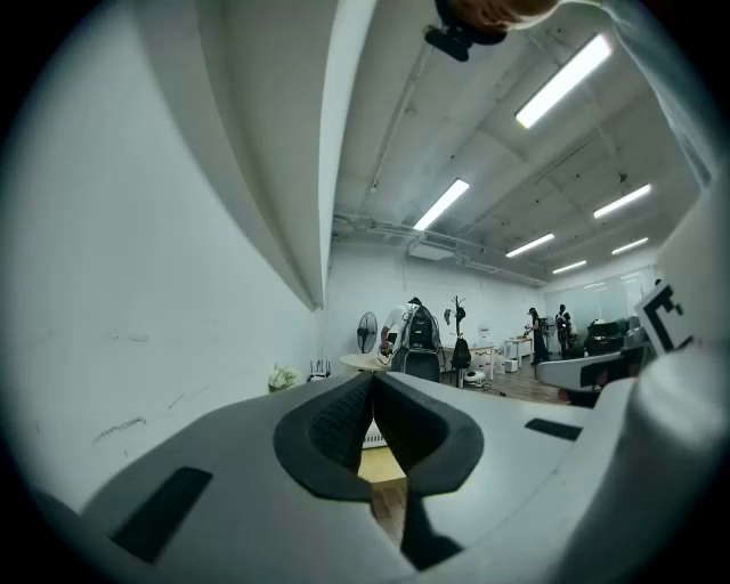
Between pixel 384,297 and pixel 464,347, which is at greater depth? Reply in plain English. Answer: As for pixel 384,297 and pixel 464,347, the farther away is pixel 384,297.
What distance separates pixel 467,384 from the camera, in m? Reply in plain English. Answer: From where the picture was taken, pixel 467,384 is about 2.77m away.
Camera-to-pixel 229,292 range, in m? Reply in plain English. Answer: In this image, the depth of pixel 229,292 is roughly 0.32m.
